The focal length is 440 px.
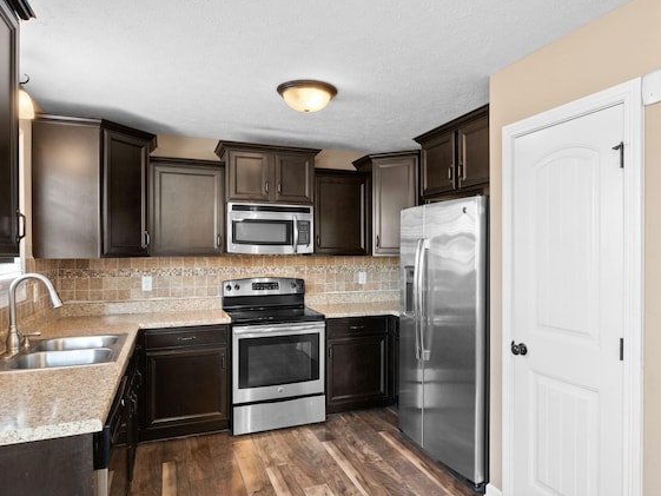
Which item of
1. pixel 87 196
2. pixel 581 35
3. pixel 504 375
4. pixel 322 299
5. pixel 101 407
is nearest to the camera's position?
pixel 101 407

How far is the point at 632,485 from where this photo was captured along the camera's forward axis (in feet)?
5.43

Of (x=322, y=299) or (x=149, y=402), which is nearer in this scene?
(x=149, y=402)

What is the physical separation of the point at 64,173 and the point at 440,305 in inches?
102

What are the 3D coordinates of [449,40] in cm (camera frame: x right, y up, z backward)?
(55, 95, -201)

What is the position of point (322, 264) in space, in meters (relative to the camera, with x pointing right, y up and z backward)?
(-0.08, -0.16, -4.31)

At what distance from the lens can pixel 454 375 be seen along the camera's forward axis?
2.71 meters

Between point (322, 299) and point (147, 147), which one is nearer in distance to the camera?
point (147, 147)

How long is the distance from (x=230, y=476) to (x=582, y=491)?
195 centimetres

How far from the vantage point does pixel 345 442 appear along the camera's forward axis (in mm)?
3217

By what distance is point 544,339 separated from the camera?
6.76 feet

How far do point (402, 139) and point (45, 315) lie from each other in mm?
3086

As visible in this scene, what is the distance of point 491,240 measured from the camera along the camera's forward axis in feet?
7.93

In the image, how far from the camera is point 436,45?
206 centimetres

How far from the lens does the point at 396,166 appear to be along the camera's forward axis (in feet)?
12.8

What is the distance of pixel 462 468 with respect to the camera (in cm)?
263

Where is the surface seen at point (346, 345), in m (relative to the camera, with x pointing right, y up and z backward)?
(0.14, -0.83, -3.76)

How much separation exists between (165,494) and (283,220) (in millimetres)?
2100

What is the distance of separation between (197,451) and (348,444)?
1.06 m

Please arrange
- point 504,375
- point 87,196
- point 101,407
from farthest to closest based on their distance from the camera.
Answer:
1. point 87,196
2. point 504,375
3. point 101,407

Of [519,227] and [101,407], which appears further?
[519,227]

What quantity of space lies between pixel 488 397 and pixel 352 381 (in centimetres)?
147

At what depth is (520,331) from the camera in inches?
86.9
